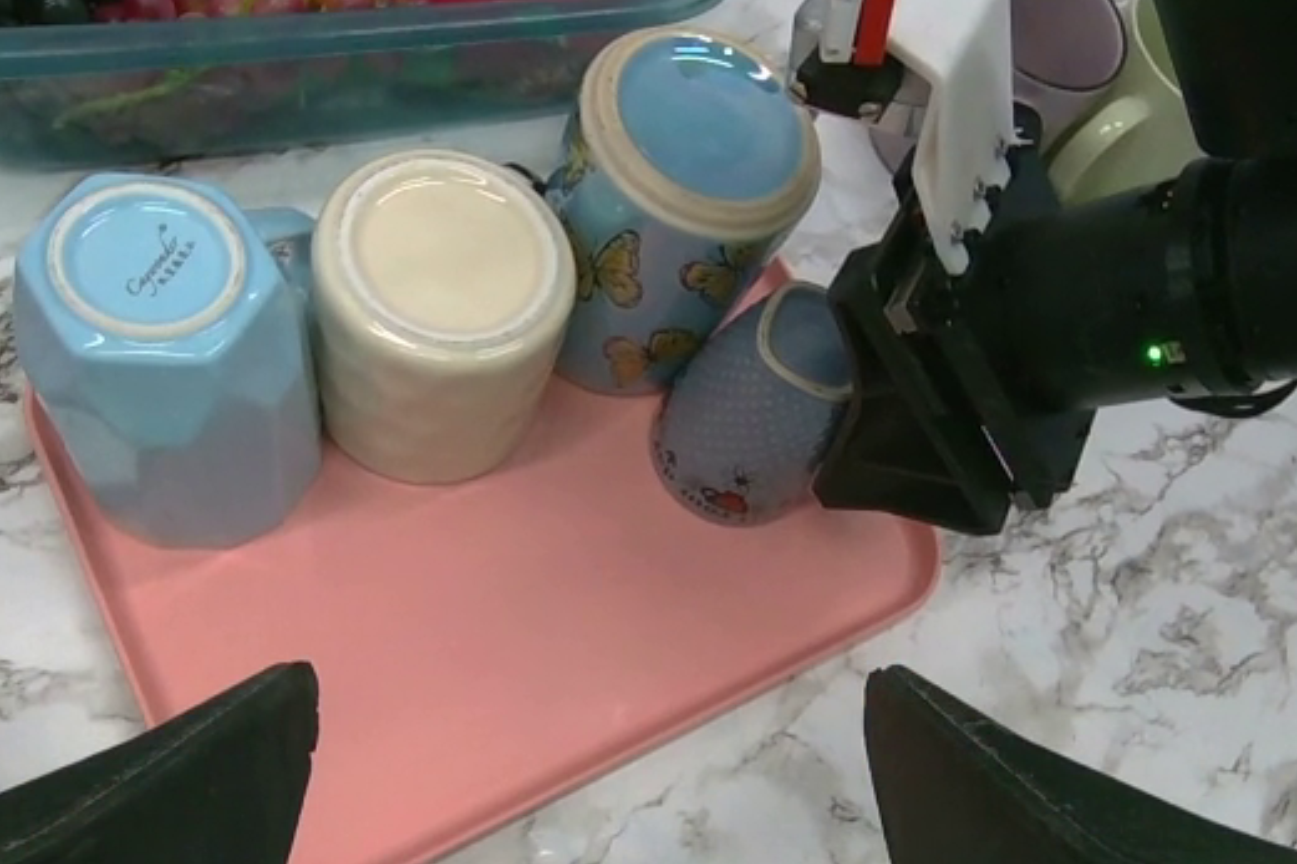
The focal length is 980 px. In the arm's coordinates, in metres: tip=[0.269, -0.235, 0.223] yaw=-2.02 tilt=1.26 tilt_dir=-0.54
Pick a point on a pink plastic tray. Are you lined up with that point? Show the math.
Pink plastic tray: at (509, 631)
Where the gripper would land if it went straight down: (443, 832)
Offset right in the image ≈ 0.019 m
Offset up in the image ≈ 0.073 m
Image right, in the arm's axes = (cos(yaw), sin(yaw)) = (cos(-2.02), sin(-2.02)) = (-0.434, -0.901)
Image up, in the arm's axes = (-sin(yaw), cos(yaw)) = (0.901, -0.434)
Move = offset right × image right + offset up × image up = 0.019 × (-0.434, -0.901) + 0.073 × (0.901, -0.434) = (0.058, -0.049) m
New position = tip + move = (0.269, -0.235) + (0.058, -0.049) = (0.327, -0.284) m
Length of the move = √(0.058² + (-0.049)²) = 0.076 m
Lined up (within 0.02 m)? 0.076 ≥ 0.02, so no
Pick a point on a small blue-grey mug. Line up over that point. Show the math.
Small blue-grey mug: at (748, 424)
Where the gripper would land if it went straight down: (443, 832)
Offset right in the image ≈ 0.095 m
Offset up in the image ≈ 0.141 m
Image right, in the arm's axes = (cos(yaw), sin(yaw)) = (cos(-2.02), sin(-2.02)) = (-0.434, -0.901)
Image up, in the arm's axes = (-sin(yaw), cos(yaw)) = (0.901, -0.434)
Move = offset right × image right + offset up × image up = 0.095 × (-0.434, -0.901) + 0.141 × (0.901, -0.434) = (0.086, -0.147) m
New position = tip + move = (0.269, -0.235) + (0.086, -0.147) = (0.355, -0.382) m
Length of the move = √(0.086² + (-0.147)²) = 0.170 m
Lined up already (within 0.02 m)? 0.170 ≥ 0.02, so no
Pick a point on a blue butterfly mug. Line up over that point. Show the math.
Blue butterfly mug: at (690, 158)
Where the gripper would land if it went straight down: (443, 832)
Offset right in the image ≈ 0.051 m
Offset up in the image ≈ 0.193 m
Image right, in the arm's axes = (cos(yaw), sin(yaw)) = (cos(-2.02), sin(-2.02)) = (-0.434, -0.901)
Image up, in the arm's axes = (-sin(yaw), cos(yaw)) = (0.901, -0.434)
Move = offset right × image right + offset up × image up = 0.051 × (-0.434, -0.901) + 0.193 × (0.901, -0.434) = (0.152, -0.130) m
New position = tip + move = (0.269, -0.235) + (0.152, -0.130) = (0.421, -0.365) m
Length of the move = √(0.152² + (-0.130)²) = 0.200 m
Lined up already (within 0.02 m)? 0.200 ≥ 0.02, so no
